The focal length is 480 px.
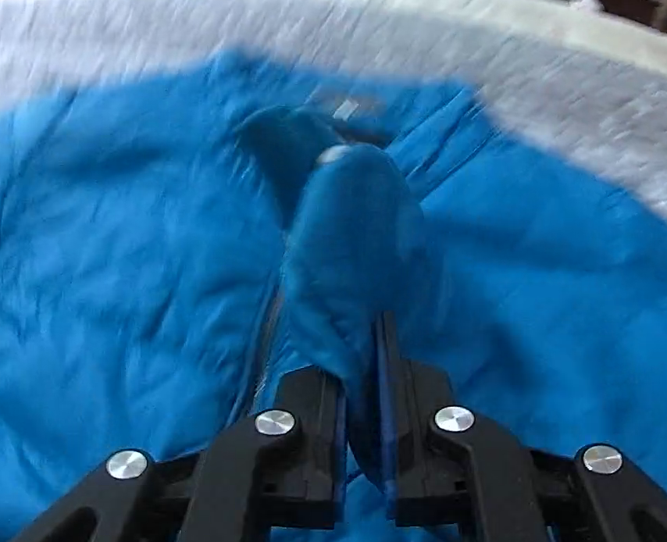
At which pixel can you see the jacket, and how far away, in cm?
[594,297], 21.7 cm

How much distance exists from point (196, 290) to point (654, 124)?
367 millimetres

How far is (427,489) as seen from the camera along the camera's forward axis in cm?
7.6

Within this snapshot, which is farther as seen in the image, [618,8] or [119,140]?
[618,8]

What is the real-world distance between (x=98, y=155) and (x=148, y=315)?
0.386 feet

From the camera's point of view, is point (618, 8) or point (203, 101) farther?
point (618, 8)

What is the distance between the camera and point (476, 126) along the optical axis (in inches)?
11.73

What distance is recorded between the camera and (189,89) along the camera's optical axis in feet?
0.97

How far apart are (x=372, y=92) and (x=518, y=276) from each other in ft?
0.56

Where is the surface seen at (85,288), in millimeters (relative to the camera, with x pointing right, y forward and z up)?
(-117, 206, -11)

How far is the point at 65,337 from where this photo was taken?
0.623 feet

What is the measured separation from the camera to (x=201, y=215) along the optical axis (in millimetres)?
237

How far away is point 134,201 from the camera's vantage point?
0.24 metres

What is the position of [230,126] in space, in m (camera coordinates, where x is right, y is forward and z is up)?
(-0.064, 0.277, 0.086)

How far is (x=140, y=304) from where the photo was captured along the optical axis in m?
0.20

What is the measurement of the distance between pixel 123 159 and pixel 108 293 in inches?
3.63

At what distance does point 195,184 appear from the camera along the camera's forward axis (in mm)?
248
